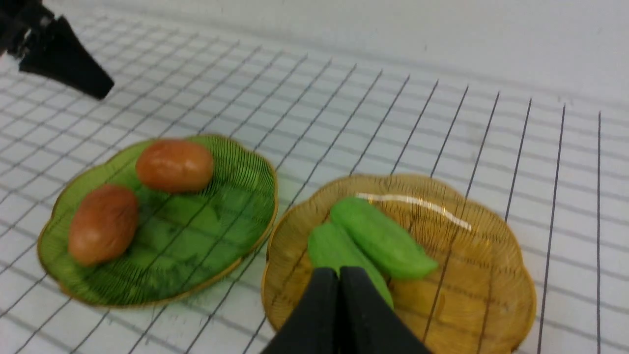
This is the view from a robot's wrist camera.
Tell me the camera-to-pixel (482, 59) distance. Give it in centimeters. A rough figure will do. 71 centimetres
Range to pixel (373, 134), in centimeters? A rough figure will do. 64 centimetres
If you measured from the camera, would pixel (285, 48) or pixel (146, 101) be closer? pixel (146, 101)
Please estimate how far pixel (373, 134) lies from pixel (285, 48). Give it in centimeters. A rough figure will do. 30 centimetres
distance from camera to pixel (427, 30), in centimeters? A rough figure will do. 72 centimetres
